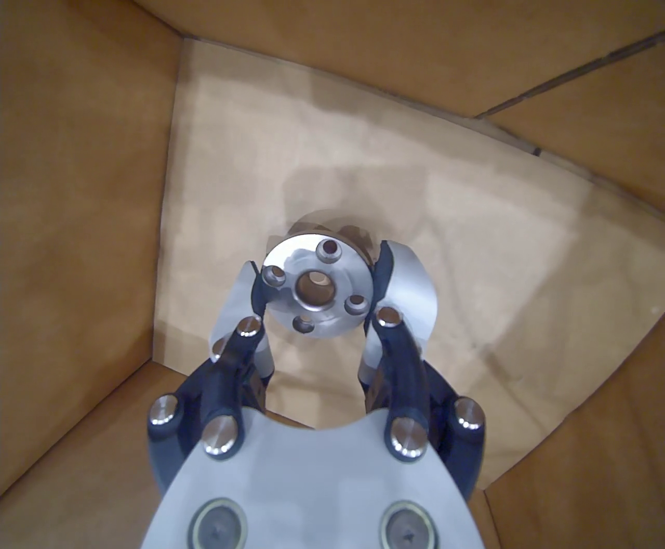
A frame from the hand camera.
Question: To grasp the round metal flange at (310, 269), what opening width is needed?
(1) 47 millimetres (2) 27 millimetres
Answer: (1) 47 millimetres

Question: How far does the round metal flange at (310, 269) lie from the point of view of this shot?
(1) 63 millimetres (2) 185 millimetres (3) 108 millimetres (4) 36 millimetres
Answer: (3) 108 millimetres

